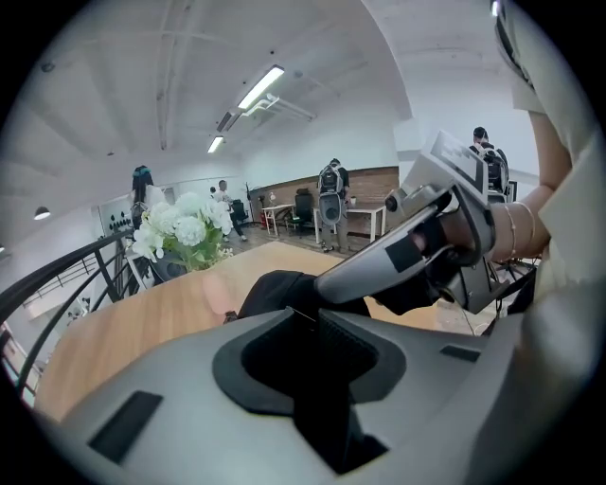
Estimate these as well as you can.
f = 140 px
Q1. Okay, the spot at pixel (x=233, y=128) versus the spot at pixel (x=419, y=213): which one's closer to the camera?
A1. The spot at pixel (x=419, y=213).

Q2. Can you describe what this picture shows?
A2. A fisheye view from a gripper over a wooden table with white flowers, in a bright room where several people are standing or sitting in the background.

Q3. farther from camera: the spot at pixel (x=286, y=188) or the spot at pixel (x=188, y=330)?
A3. The spot at pixel (x=286, y=188).

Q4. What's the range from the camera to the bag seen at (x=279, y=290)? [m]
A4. Roughly 0.12 meters.

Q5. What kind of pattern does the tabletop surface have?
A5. Light wood grain

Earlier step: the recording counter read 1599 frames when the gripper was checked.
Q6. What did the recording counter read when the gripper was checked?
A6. 1599 frames

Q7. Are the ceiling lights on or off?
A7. The ceiling lights are on.

